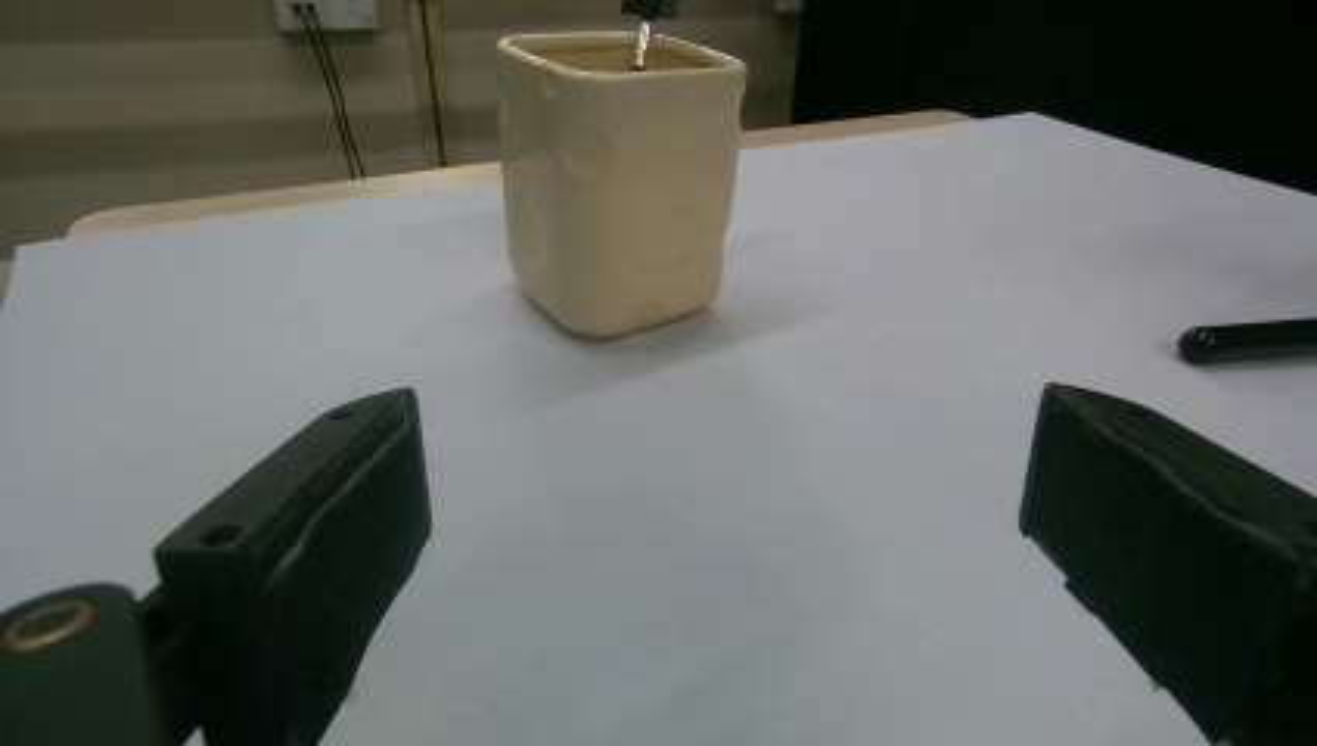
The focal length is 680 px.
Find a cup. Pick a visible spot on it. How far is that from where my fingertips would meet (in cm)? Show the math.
Where the fingertips would meet: at (717, 417), depth ≈ 11.4 cm
Cup: at (622, 175), depth ≈ 24.6 cm
Forward = object depth − fingertip depth = 24.6 − 11.4 = 13.2 cm
Right of the fingertips ≈ -2.3 cm
Down from the fingertips ≈ -8.0 cm
Straight-line distance = √(forward² + right² + down²) = √(13.2² + (-2.3)² + (-8.0)²) = 15.6 cm
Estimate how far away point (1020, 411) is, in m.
0.270
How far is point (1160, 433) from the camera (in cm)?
8.0
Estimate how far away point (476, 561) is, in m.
0.196
